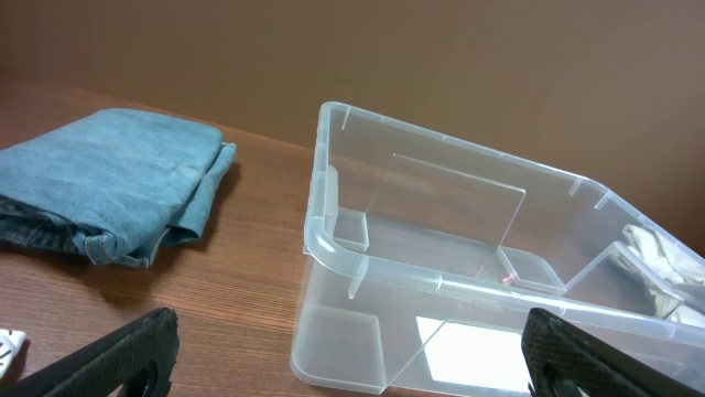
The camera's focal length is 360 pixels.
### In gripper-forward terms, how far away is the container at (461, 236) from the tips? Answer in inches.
14.0

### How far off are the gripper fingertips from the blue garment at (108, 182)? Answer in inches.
11.9

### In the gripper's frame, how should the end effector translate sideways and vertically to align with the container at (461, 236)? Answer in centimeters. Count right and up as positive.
14.9, -19.4

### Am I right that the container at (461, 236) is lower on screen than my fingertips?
no

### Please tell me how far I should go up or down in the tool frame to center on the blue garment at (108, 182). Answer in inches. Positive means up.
-2.0

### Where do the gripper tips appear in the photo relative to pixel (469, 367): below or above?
above

